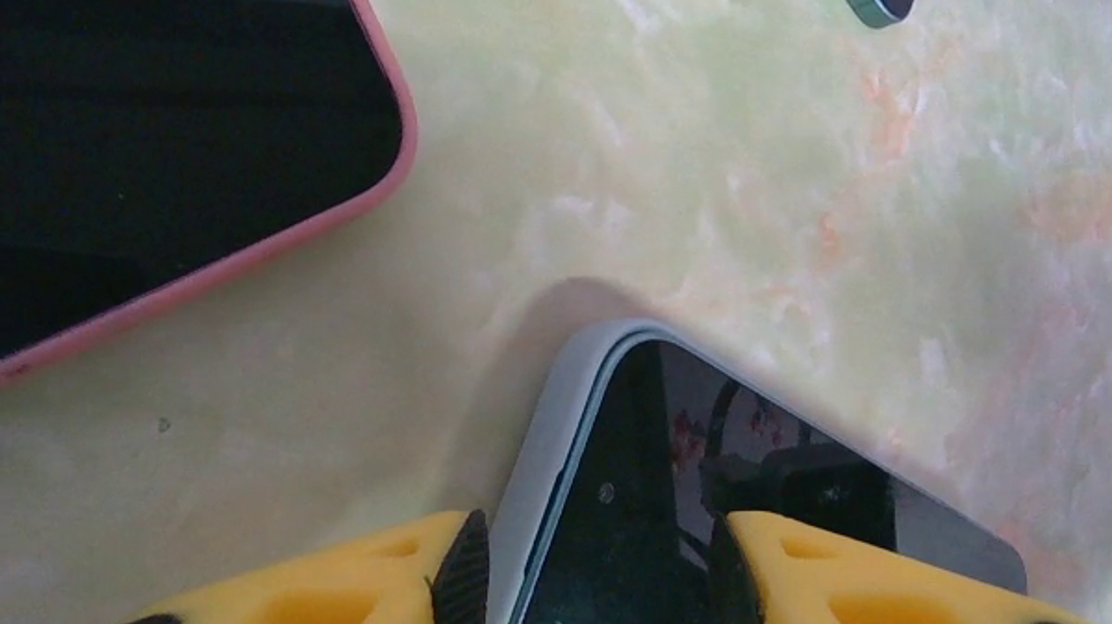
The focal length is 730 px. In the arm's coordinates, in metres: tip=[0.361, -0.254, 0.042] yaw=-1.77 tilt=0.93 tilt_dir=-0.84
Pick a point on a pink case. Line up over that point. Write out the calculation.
Pink case: at (71, 339)
Spot straight below the gripper: (525, 487)
Gap right in the image ~ -0.059 m
Gap up in the image ~ 0.019 m
Image right, in the arm's axes = (cos(yaw), sin(yaw)) = (cos(-1.77), sin(-1.77)) = (-0.198, -0.980)
Image up, in the arm's axes = (-sin(yaw), cos(yaw)) = (0.980, -0.198)
Move = gap right * image right + gap up * image up = -0.059 * (-0.198, -0.980) + 0.019 * (0.980, -0.198) = (0.030, 0.054) m
Target = tip + move = (0.361, -0.254) + (0.030, 0.054) = (0.391, -0.200) m
Length of the move = sqrt(0.030**2 + 0.054**2) = 0.062 m
Lined up to begin with (within 0.02 m)? 0.062 >= 0.02, so no
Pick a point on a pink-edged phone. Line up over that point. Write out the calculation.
Pink-edged phone: at (208, 106)
Spot straight below the gripper: (525, 487)
Gap right in the image ~ -0.048 m
Gap up in the image ~ 0.047 m
Image right, in the arm's axes = (cos(yaw), sin(yaw)) = (cos(-1.77), sin(-1.77)) = (-0.198, -0.980)
Image up, in the arm's axes = (-sin(yaw), cos(yaw)) = (0.980, -0.198)
Move = gap right * image right + gap up * image up = -0.048 * (-0.198, -0.980) + 0.047 * (0.980, -0.198) = (0.056, 0.038) m
Target = tip + move = (0.361, -0.254) + (0.056, 0.038) = (0.417, -0.216) m
Length of the move = sqrt(0.056**2 + 0.038**2) = 0.068 m
Lined up to begin with (within 0.02 m)? 0.068 >= 0.02, so no
